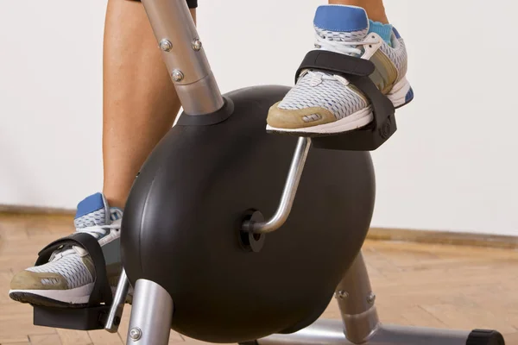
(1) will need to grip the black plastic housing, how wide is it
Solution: 0.42 metres
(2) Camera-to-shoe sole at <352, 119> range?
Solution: 1.98 metres
